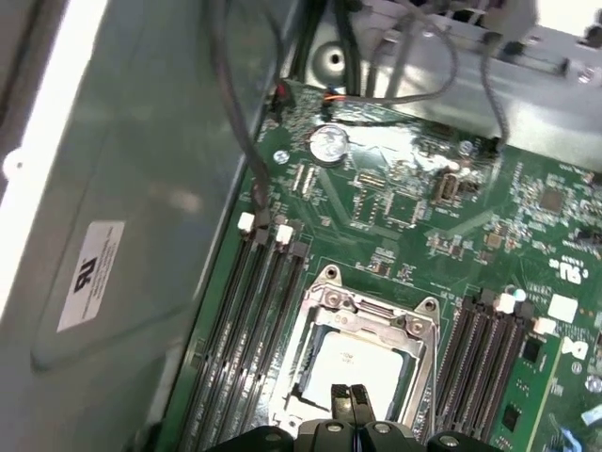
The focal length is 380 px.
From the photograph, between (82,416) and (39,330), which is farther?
(82,416)

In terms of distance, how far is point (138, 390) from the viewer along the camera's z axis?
6.76 inches

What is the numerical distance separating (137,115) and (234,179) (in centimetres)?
10.6

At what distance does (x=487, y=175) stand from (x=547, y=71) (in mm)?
77

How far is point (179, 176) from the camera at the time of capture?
0.14 meters

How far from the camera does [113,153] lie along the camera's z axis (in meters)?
0.09

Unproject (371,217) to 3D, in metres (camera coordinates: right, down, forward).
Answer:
(0.038, -0.007, 0.204)

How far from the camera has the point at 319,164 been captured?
20.6 centimetres

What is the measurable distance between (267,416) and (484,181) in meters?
0.17

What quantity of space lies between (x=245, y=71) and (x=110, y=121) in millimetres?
93

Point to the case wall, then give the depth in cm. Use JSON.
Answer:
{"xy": [113, 236], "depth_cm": 10.6}

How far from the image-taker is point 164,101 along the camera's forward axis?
0.357ft

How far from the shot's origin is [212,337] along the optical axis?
0.20 meters

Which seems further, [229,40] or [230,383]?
[230,383]

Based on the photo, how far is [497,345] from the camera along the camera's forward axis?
192 millimetres

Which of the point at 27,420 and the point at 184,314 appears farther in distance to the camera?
the point at 184,314

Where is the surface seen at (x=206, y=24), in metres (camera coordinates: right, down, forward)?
(-0.030, -0.064, 0.116)

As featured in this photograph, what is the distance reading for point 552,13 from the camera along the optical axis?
0.401 ft

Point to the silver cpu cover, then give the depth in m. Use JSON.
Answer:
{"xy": [329, 299], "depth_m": 0.198}
